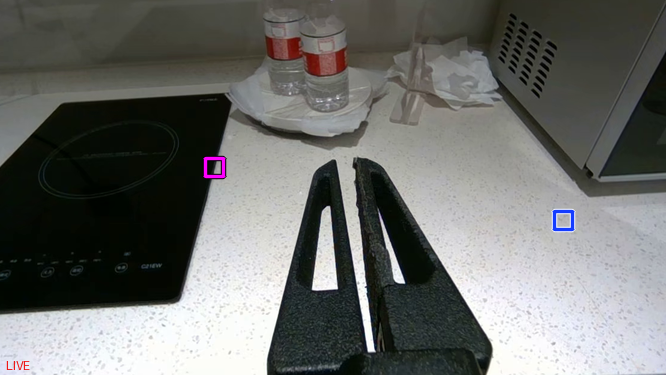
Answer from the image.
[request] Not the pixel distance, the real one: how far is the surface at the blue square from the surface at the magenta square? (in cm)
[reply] About 42.4 centimeters.
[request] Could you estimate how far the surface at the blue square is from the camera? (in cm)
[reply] The camera is 43.5 centimeters from the surface at the blue square.
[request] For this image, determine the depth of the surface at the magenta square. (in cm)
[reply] Somewhere near 51.3 centimeters.
